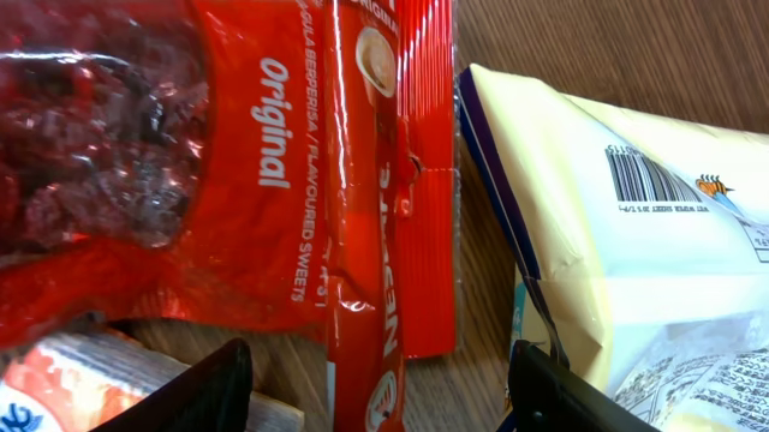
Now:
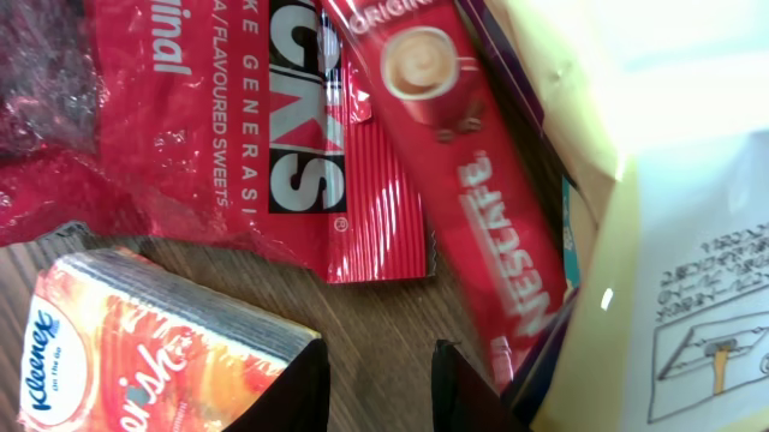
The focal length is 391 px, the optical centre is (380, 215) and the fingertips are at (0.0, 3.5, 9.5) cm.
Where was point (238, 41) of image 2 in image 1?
[327, 158]
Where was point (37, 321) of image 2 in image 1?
[7, 416]
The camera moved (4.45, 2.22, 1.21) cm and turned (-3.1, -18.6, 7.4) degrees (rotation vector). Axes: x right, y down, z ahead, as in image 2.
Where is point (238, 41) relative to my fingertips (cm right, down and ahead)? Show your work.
Same point in image 1: (327, 158)
Lens distortion: small
Corrected for the turn = (327, 158) rotated by (3.1, 18.6, -7.4) degrees = (446, 135)
Parallax in x = 446 - 238 = 208 px
Pixels from centre = 446 - 380 = 66 px
Depth = (focal length * move right - pixels from centre * move ahead) / parallax = (391 * 4.45 - 66 * 1.21) / 208 = (1739.95 - 79.86) / 208 = 1660.09 / 208 = 8.0 cm
Right of the camera = (x - centre x) * depth / focal length = (238 - 380) * 8.0 / 391 = -2.9 cm
Down from the camera = (y - centre y) * depth / focal length = (41 - 215) * 8.0 / 391 = -3.6 cm
Offset = (right, down, depth) - fingertips = (-2.9, -3.6, 8.0) - (0.0, 3.5, 9.5) = (-2.9, -7.1, -1.5) cm
If I closed now, would that point be between the fingertips? no
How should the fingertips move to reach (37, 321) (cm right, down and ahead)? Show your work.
Same point in image 1: (7, 416)
Lens distortion: small
Corrected for the turn = (7, 416) rotated by (3.1, 18.6, -7.4) degrees = (222, 384)
Parallax in x = 222 - 37 = 185 px
Pixels from centre = 222 - 380 = -158 px
Depth = (focal length * move right - pixels from centre * move ahead) / parallax = (391 * 4.45 - (-158) * 1.21) / 185 = (1739.95 - (-191.18)) / 185 = 1931.13 / 185 = 10.4 cm
Right of the camera = (x - centre x) * depth / focal length = (37 - 380) * 10.4 / 391 = -9.1 cm
Down from the camera = (y - centre y) * depth / focal length = (321 - 215) * 10.4 / 391 = 2.8 cm
Offset = (right, down, depth) - fingertips = (-9.1, 2.8, 10.4) - (0.0, 3.5, 9.5) = (-9.1, -0.7, 0.9) cm
If I closed now, would that point be between the fingertips? no
